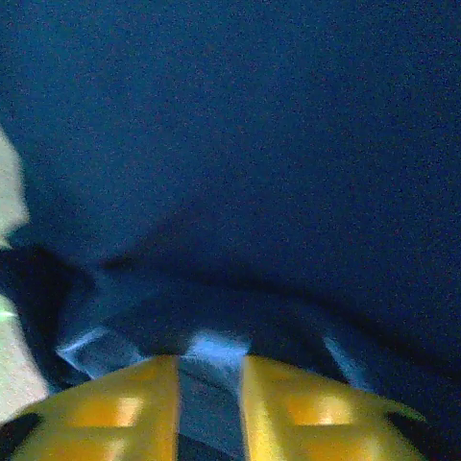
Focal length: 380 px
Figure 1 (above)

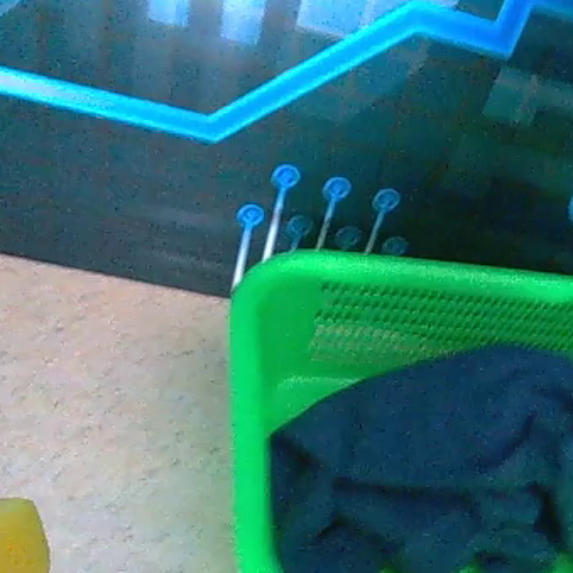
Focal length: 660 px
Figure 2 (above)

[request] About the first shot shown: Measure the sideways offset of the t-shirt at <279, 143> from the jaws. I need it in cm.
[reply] My estimate is 1.9 cm right.
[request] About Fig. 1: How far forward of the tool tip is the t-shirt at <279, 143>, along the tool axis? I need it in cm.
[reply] 3.2 cm more.
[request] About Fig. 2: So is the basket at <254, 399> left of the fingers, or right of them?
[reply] From what I can see, left.
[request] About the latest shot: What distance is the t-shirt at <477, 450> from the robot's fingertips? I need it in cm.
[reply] Distance is 32.4 cm.
